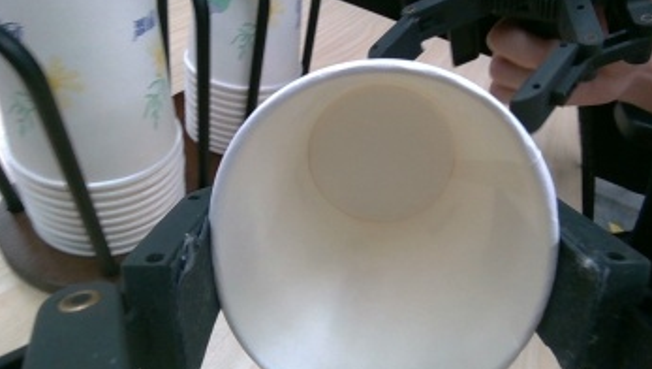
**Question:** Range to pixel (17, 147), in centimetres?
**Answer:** Roughly 16 cm.

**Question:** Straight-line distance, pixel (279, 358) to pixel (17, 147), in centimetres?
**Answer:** I get 14 cm.

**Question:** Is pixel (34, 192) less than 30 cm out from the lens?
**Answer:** Yes

